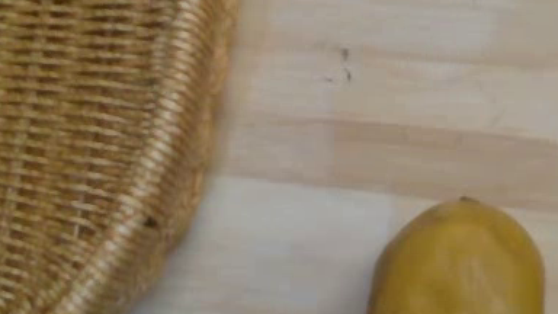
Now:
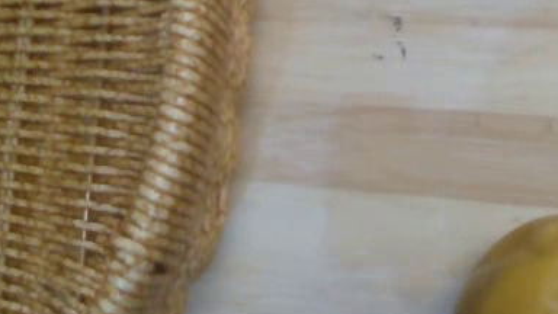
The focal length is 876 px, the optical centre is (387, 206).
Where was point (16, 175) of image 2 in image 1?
[25, 163]
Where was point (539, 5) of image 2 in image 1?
[456, 45]
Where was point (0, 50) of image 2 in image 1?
[17, 61]
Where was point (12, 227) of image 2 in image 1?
[18, 206]
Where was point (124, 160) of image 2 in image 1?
[116, 154]
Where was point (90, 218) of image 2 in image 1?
[85, 200]
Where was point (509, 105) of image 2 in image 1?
[429, 121]
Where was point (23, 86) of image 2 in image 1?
[35, 91]
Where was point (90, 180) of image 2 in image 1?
[87, 169]
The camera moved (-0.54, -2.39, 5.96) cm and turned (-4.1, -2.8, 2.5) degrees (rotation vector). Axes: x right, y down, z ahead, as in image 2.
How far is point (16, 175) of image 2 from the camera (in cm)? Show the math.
Match in image 1: (25, 163)
Lens distortion: small
Without the rotation = (25, 163) rotated by (4.1, 2.8, -2.5) degrees = (70, 116)
Disparity in y = 116 - 175 = -59 px
Pixels from centre = 116 - 206 = -90 px
Depth = (focal length · move down - pixels from centre · move ahead) / disparity = (876 · (-2.39) - (-90) · 5.96) / (-59) = (-2093.64 - (-536.4)) / (-59) = -1557.24 / (-59) = 26.4 cm
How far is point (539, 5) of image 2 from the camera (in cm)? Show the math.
Match in image 1: (456, 45)
Lens distortion: small
Without the rotation = (456, 45) rotated by (4.1, 2.8, -2.5) degrees = (492, -26)
Disparity in x = 492 - 539 = -47 px
Pixels from centre = 492 - 387 = 105 px
Depth = (focal length · move right - pixels from centre · move ahead) / disparity = (876 · (-0.54) - 105 · 5.96) / (-47) = (-473.04 - 625.8) / (-47) = -1098.84 / (-47) = 23.4 cm
